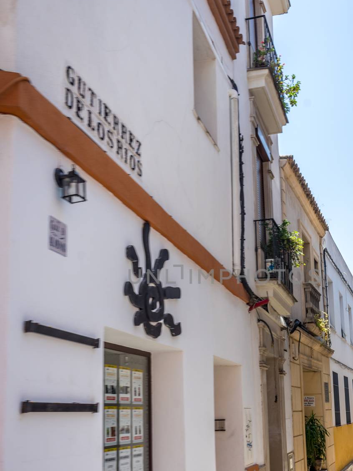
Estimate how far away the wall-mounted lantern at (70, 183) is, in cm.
344.3
